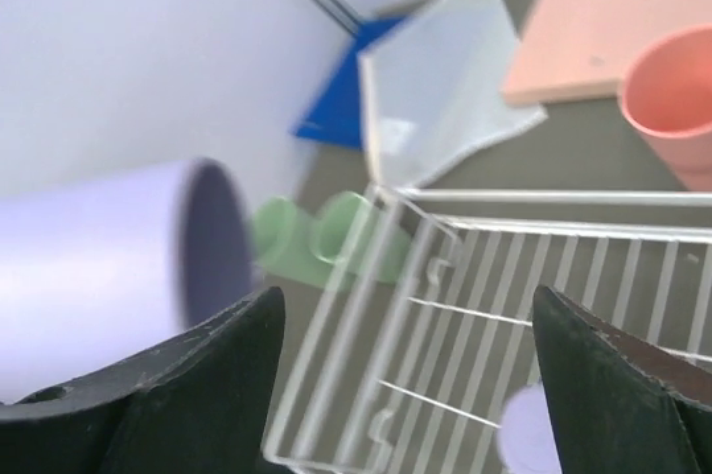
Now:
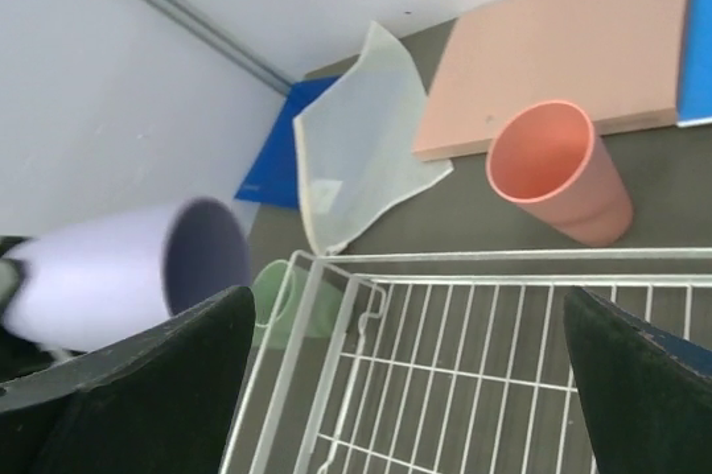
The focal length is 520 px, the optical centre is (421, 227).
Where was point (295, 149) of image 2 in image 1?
[360, 88]
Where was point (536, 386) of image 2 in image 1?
hidden
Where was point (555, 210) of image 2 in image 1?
[703, 150]
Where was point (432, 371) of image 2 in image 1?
[513, 323]
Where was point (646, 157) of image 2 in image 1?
out of view
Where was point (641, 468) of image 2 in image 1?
on the gripper
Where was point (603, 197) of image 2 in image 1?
out of view
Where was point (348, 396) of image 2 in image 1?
[413, 344]
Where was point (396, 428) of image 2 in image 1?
[468, 381]
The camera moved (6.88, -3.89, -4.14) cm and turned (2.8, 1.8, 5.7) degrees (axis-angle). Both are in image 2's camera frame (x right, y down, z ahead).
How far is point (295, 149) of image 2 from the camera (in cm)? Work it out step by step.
Match in image 1: (360, 88)
Lens distortion: small
Without the rotation = (360, 88) rotated by (-2.8, -1.8, -5.7) degrees = (332, 122)
Parallax in x = 332 - 295 = 37 px
Pixels from centre = 332 - 421 = -89 px
Depth = (focal length · move right - pixels from centre · move ahead) / parallax = (520 · 6.88 - (-89) · (-4.14)) / 37 = (3577.6 - 368.46) / 37 = 3209.14 / 37 = 86.7 cm
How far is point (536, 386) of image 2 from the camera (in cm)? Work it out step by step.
Match in image 1: hidden, so can't triangulate
Estimated depth ≈ 44.0 cm
